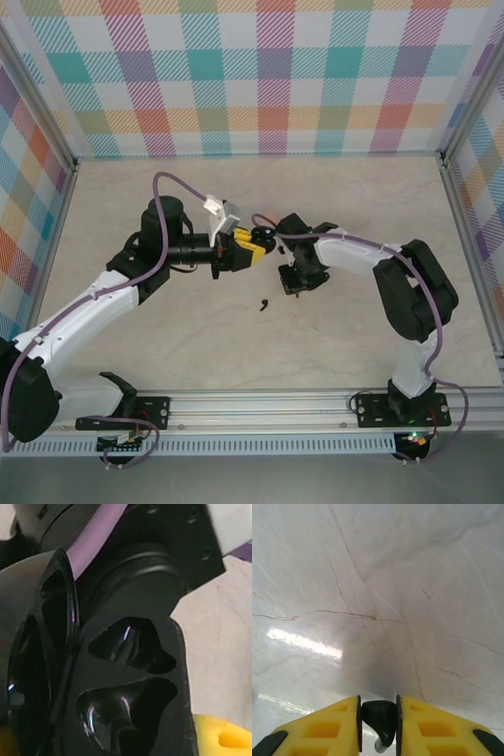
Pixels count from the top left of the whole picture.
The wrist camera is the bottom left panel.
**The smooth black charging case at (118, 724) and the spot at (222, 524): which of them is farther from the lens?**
spot at (222, 524)

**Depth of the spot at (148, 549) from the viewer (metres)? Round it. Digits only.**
0.16

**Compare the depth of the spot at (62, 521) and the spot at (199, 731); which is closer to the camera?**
spot at (199, 731)

